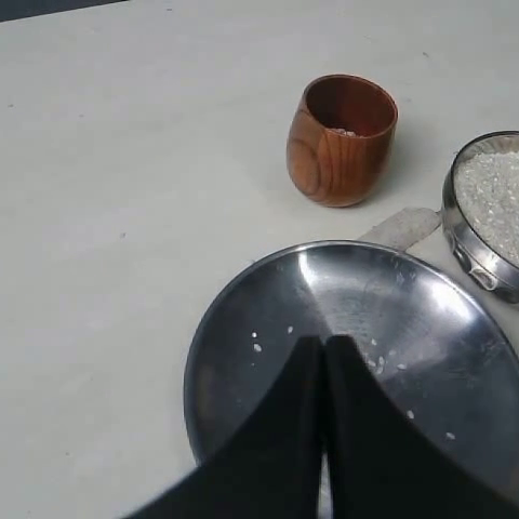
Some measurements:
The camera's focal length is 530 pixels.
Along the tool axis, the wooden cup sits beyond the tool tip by 24.8 cm.
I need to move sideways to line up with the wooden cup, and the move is 1.0 cm right.
